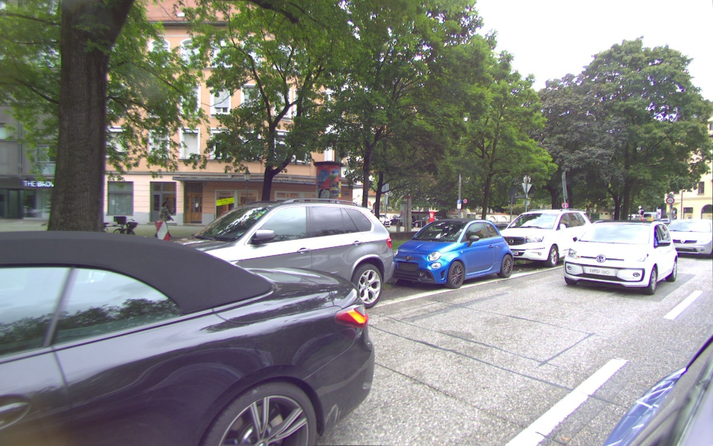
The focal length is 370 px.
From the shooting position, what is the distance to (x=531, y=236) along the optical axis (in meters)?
11.4

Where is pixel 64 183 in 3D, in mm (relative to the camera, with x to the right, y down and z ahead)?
(-6363, -743, 8176)

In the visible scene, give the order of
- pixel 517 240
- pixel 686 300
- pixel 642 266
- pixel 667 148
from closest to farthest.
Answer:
1. pixel 686 300
2. pixel 642 266
3. pixel 517 240
4. pixel 667 148

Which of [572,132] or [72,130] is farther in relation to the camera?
[572,132]

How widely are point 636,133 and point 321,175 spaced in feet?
92.4

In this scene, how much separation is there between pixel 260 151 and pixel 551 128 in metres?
29.8

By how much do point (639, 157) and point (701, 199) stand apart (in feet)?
162

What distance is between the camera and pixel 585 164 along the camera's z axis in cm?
2874

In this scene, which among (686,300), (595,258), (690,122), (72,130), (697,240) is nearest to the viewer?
(686,300)

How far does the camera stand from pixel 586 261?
25.7 feet

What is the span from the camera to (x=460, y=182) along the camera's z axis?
41.9 metres

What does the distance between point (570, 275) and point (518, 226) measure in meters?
4.63

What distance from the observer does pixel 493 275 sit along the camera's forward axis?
961cm

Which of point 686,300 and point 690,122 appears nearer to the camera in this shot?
point 686,300

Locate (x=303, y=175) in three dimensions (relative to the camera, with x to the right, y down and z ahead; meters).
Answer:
(-4.01, -3.44, 30.82)

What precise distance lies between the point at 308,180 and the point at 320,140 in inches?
548

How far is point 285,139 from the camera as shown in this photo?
45.1 ft

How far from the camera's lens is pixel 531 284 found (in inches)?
321

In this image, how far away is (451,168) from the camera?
738 inches

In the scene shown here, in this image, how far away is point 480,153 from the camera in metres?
23.1

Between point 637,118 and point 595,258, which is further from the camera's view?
point 637,118

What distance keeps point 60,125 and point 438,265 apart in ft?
29.6

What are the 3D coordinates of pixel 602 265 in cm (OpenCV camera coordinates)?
(521, 92, 765)
